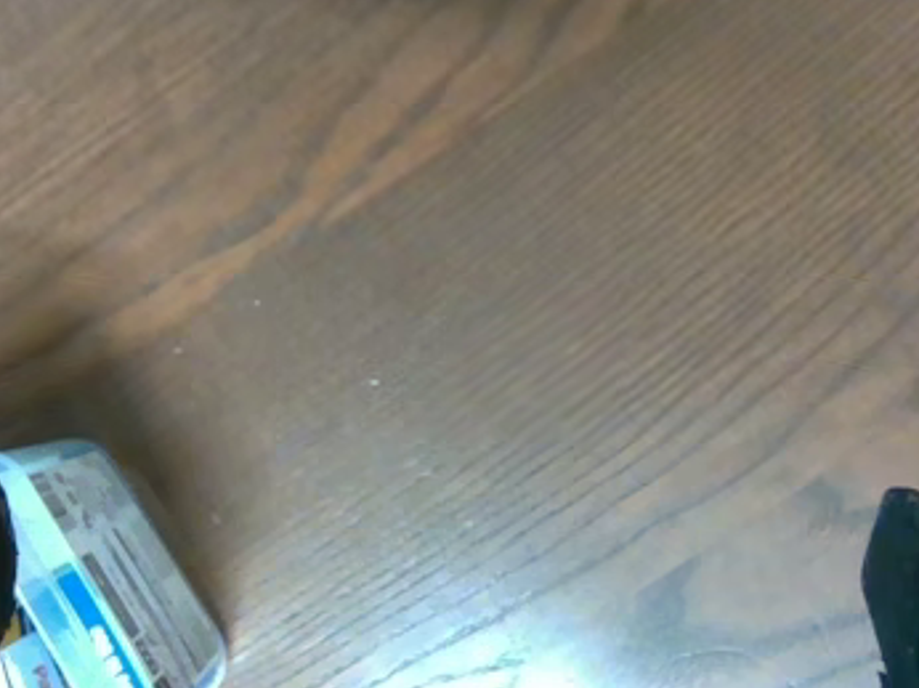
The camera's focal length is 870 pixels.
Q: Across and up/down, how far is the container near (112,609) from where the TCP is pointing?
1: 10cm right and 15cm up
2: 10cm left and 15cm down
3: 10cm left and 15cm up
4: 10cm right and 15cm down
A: 2
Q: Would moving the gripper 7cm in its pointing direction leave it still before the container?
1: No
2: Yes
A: 2
